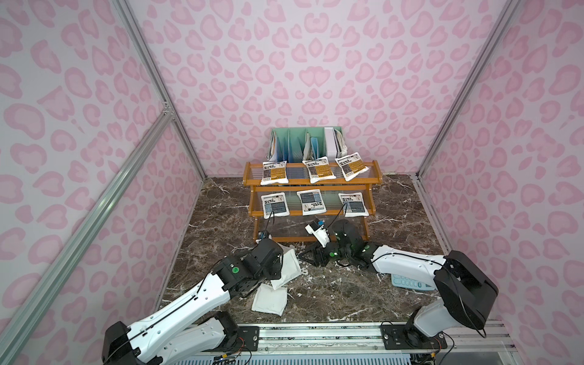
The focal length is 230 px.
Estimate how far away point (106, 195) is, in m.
0.64
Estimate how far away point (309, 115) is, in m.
1.02
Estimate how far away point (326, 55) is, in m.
0.84
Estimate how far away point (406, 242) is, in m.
0.98
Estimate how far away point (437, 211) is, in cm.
113.5
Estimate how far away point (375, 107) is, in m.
0.99
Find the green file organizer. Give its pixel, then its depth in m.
(294, 144), 1.106 m
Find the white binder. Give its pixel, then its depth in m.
(329, 134), 1.038 m
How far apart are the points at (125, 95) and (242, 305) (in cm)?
81.5
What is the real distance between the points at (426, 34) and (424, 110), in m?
0.30
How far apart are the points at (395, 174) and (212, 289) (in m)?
1.10
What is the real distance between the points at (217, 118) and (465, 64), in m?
1.01
